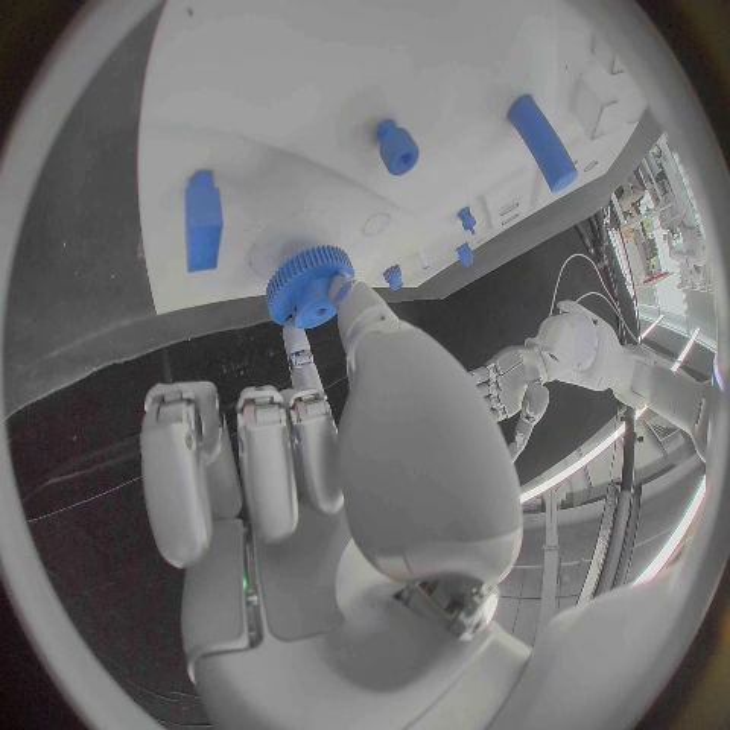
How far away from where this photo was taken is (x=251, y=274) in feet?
0.43

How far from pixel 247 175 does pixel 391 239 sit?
0.454 ft

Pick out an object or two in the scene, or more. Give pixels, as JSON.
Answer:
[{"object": "gear", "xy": [309, 285]}, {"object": "board", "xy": [304, 93]}]

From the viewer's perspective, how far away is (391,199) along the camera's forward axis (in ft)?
0.34

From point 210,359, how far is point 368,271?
22.44 inches

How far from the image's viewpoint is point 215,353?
21.62 inches

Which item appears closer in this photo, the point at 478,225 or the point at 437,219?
the point at 437,219

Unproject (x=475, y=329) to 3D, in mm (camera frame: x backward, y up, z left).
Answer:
(-896, 138, -566)

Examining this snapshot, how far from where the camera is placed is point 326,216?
4.50 inches

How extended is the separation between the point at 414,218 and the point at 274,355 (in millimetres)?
615

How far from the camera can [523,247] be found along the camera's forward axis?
447mm

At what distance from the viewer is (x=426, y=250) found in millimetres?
232

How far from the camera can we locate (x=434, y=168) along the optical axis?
9.0 centimetres

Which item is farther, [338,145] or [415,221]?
[415,221]

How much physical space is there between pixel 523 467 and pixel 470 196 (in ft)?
4.44

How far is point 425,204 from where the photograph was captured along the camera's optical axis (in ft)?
0.39

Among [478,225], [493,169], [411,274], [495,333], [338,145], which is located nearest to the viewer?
[338,145]

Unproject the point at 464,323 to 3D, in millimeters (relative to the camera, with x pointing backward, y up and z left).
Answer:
(-921, 164, -520)
